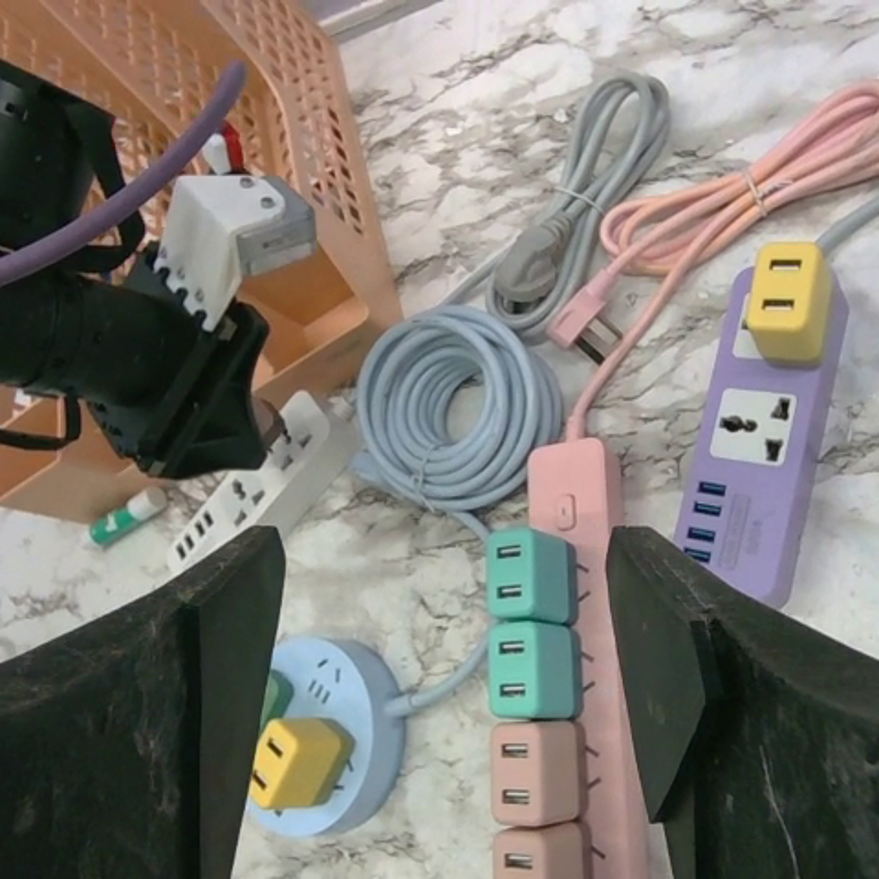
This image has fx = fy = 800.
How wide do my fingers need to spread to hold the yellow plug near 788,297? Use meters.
Just about 0.03 m.
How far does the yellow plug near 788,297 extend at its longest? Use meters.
It comes to about 0.05 m.
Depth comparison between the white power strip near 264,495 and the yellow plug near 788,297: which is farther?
The white power strip is the farther one.
